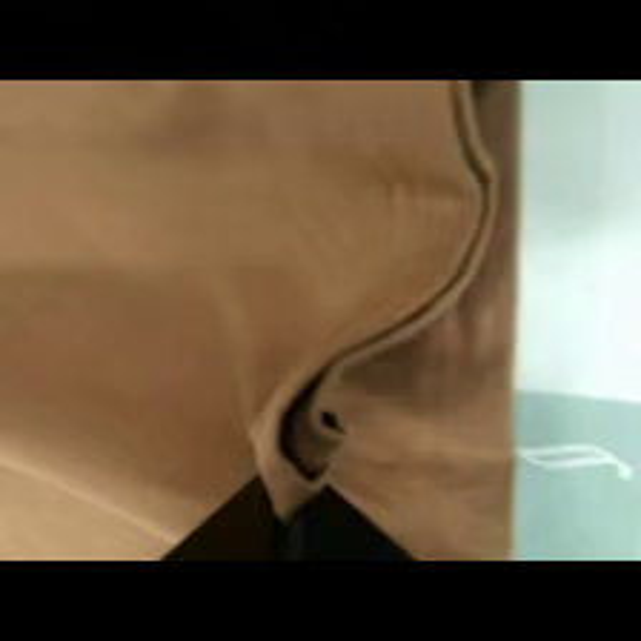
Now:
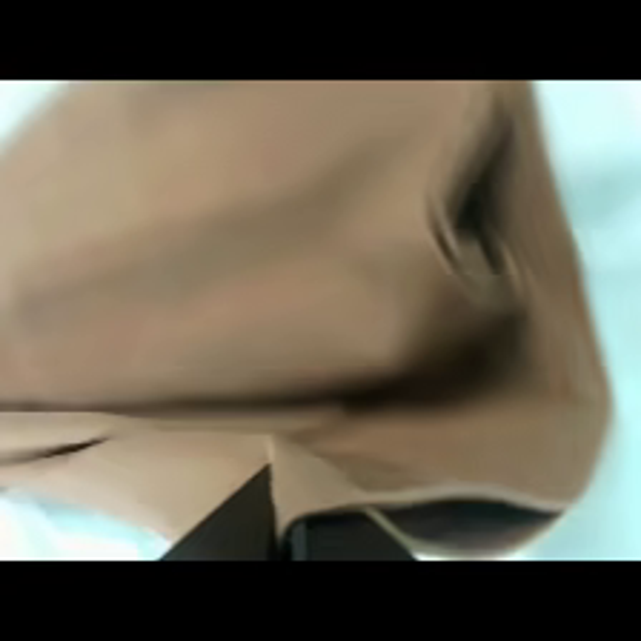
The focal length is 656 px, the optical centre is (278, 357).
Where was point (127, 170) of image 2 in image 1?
out of view
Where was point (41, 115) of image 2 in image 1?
out of view
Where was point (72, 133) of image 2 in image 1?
out of view
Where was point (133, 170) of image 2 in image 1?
out of view
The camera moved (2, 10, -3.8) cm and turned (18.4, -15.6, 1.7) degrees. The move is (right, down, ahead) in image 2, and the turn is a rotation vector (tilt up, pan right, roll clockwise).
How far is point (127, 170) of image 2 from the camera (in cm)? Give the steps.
Match in image 1: out of view, so can't triangulate
Depth by eye ≈ 29.5 cm
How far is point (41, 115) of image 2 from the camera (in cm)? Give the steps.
Match in image 1: out of view, so can't triangulate
Depth by eye ≈ 32.1 cm
